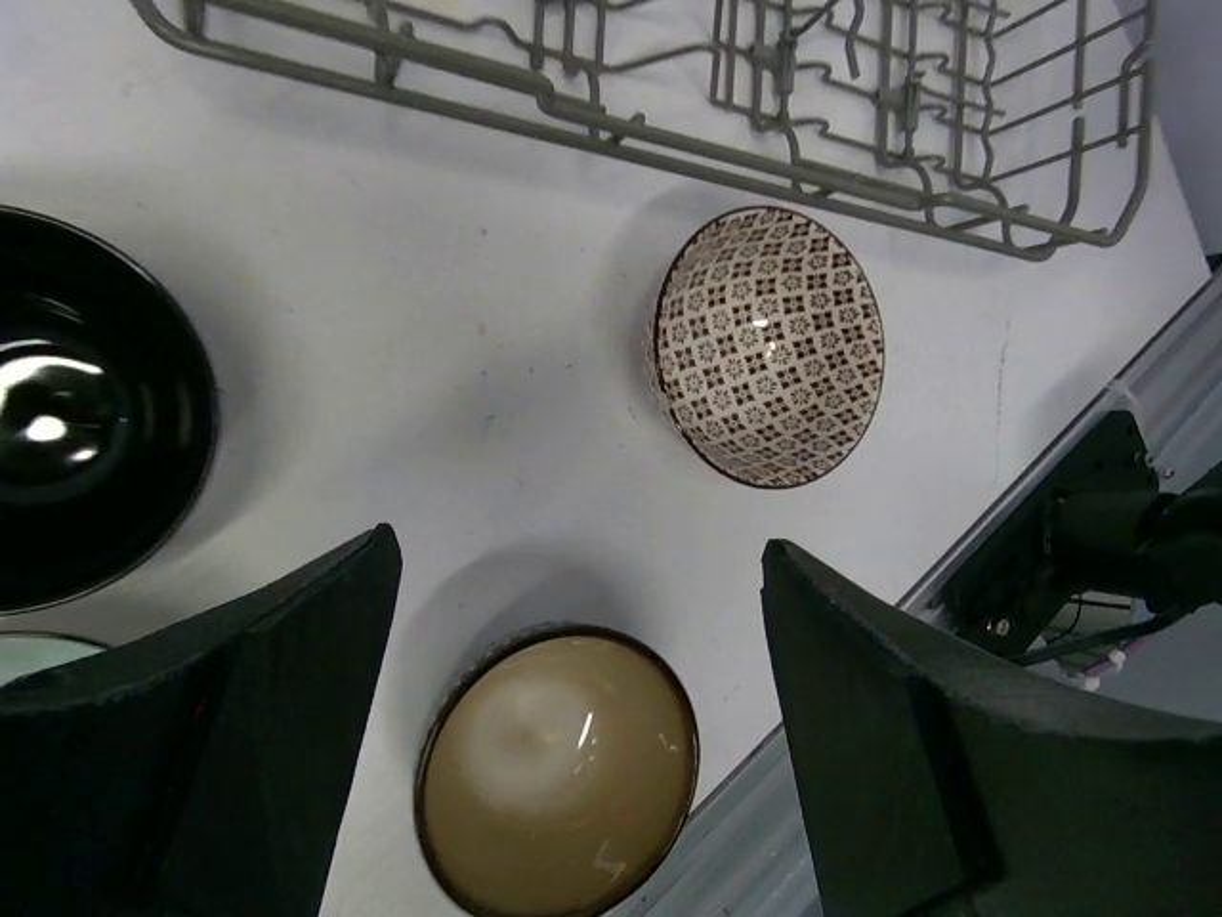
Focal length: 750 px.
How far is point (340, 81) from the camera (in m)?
0.289
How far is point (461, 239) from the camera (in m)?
0.315
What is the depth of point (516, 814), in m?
0.312
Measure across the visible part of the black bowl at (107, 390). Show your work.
True size ~ 9.6 cm
Edges: (108, 247), (108, 581)
Apparent size = 581 - 247 = 334 px
